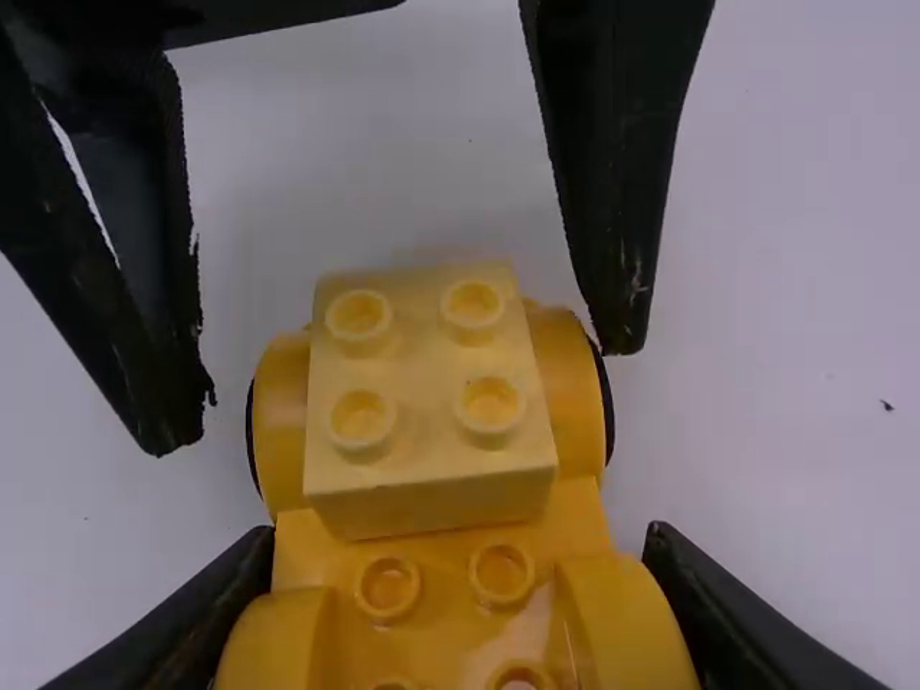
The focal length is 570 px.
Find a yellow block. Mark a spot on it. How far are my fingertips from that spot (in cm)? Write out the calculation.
Where the fingertips would meet: at (465, 558), depth ~ 9.5 cm
Yellow block: at (429, 434), depth ~ 7.6 cm
Ahead = object depth - fingertip depth = 7.6 - 9.5 = -1.9 cm
Right of the fingertips ~ -0.5 cm
Down from the fingertips ~ -2.4 cm
Straight-line distance = sqrt(ahead**2 + right**2 + down**2) = sqrt((-1.9)**2 + (-0.5)**2 + (-2.4)**2) = 3.1 cm
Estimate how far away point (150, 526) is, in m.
0.108
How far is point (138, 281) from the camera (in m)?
0.087
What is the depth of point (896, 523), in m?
0.102
